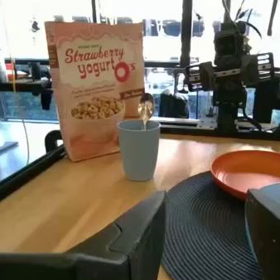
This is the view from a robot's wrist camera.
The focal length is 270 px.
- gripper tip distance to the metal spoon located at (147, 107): 416 millimeters
